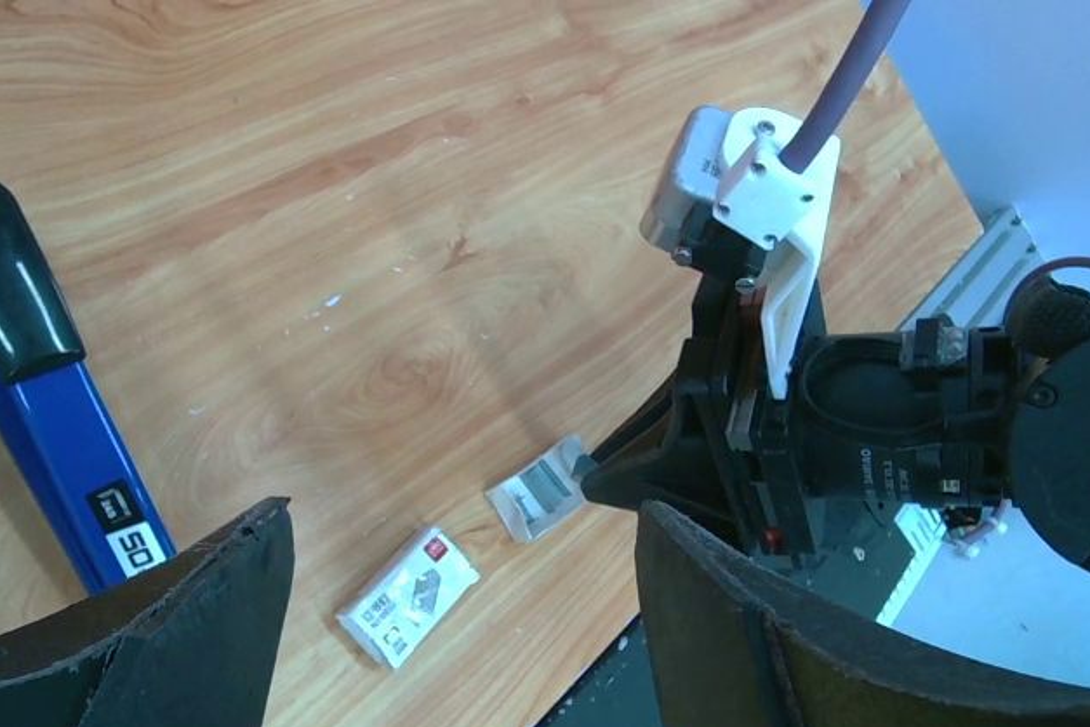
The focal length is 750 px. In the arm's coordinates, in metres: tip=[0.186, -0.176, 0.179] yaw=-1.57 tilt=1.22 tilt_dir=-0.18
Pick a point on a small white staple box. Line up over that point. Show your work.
Small white staple box: pixel (407, 599)
Going straight down, the gripper lands at: (262, 574)
Error right in the picture ≈ 0.056 m
Error up in the picture ≈ -0.008 m
Picture right, in the arm's axes = (cos(yaw), sin(yaw)) = (cos(-1.57), sin(-1.57)) = (0.001, -1.000)
Picture up, in the arm's axes = (-sin(yaw), cos(yaw)) = (1.000, 0.001)
Move = error right * picture right + error up * picture up = 0.056 * (0.001, -1.000) + (-0.008) * (1.000, 0.001) = (-0.008, -0.056) m
Goal = tip + move = (0.186, -0.176) + (-0.008, -0.056) = (0.178, -0.232) m
Length of the move = sqrt((-0.008)^2 + (-0.056)^2) = 0.057 m
Already lined up (within 0.02 m)? 0.057 >= 0.02, so no
